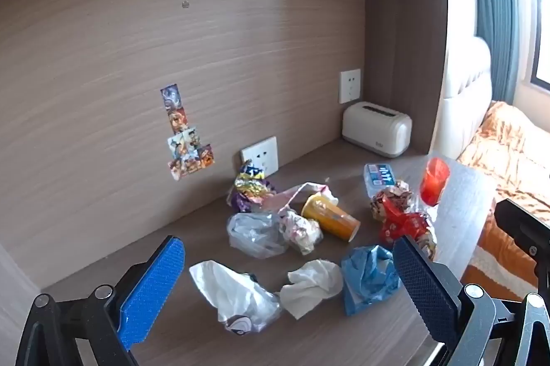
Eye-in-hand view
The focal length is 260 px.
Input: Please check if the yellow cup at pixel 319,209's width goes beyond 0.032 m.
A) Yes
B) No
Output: A
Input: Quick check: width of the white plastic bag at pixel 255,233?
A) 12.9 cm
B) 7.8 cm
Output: B
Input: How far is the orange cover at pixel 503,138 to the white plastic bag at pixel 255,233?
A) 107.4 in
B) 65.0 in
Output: B
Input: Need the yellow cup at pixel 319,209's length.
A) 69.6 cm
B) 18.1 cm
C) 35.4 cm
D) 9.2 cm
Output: D
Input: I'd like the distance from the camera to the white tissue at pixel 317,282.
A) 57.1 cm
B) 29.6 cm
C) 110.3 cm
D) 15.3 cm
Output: B
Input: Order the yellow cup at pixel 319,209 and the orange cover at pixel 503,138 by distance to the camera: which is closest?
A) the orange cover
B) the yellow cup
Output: B
